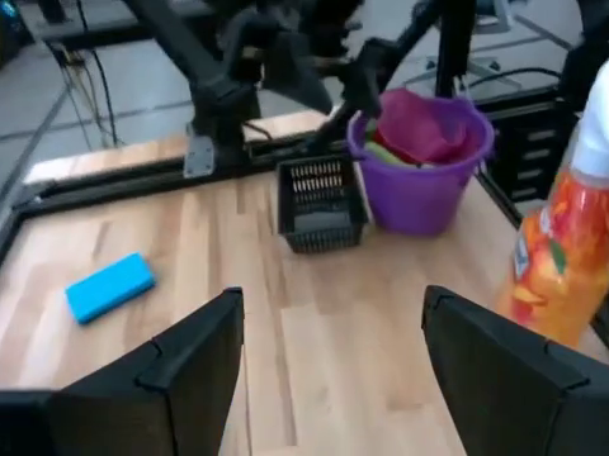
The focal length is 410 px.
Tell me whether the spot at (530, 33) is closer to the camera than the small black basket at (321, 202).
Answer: No
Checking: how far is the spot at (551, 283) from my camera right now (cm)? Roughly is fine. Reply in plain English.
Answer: From where the picture was taken, the spot at (551, 283) is about 32 cm away.
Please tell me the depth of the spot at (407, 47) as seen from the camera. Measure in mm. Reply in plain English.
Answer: Along the camera's viewing axis, the spot at (407, 47) is 589 mm out.
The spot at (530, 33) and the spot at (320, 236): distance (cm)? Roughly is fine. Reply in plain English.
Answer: The distance from the spot at (530, 33) to the spot at (320, 236) is 310 cm.
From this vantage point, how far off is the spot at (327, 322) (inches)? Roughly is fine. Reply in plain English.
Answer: Along the camera's viewing axis, the spot at (327, 322) is 18 in out.
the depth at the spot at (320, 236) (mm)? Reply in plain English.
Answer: The spot at (320, 236) sits 513 mm from the camera.
